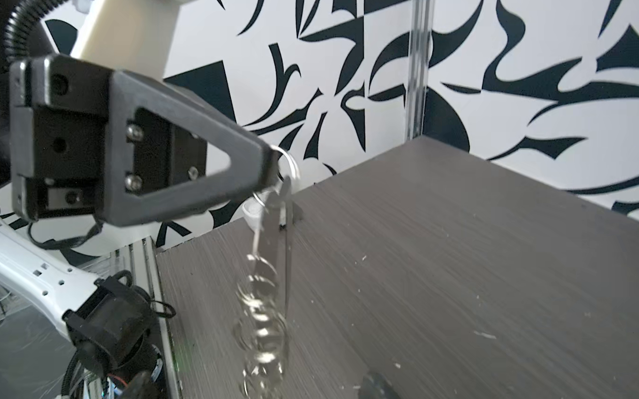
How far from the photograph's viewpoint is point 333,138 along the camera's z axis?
2.689ft

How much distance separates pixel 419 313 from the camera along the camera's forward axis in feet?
1.527

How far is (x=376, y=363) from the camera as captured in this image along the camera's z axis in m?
0.410

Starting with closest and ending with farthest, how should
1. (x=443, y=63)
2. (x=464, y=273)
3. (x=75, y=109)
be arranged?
(x=75, y=109), (x=464, y=273), (x=443, y=63)

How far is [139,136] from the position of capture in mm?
128

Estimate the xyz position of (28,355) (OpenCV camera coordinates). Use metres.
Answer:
(-0.461, 0.235, 0.423)

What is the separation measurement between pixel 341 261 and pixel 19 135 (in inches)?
19.05

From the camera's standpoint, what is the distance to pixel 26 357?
1.381 ft

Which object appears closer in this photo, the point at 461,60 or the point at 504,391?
the point at 504,391

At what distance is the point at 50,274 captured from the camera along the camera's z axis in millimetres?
317

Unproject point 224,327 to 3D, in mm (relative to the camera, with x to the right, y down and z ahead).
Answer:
(-146, 182, 459)

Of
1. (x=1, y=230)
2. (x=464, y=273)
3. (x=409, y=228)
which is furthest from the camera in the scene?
(x=409, y=228)

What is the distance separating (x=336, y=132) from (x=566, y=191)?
0.446m

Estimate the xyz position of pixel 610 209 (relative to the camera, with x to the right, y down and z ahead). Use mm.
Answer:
(476, 17, 638)

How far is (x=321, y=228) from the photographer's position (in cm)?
62.7

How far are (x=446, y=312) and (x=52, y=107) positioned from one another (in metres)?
0.482

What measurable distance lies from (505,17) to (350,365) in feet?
2.112

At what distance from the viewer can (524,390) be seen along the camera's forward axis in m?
0.386

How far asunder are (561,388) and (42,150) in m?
0.501

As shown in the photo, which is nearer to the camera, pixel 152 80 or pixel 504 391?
pixel 152 80

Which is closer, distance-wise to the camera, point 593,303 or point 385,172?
point 593,303

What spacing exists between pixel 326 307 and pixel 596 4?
1.908ft

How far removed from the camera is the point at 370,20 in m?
0.738
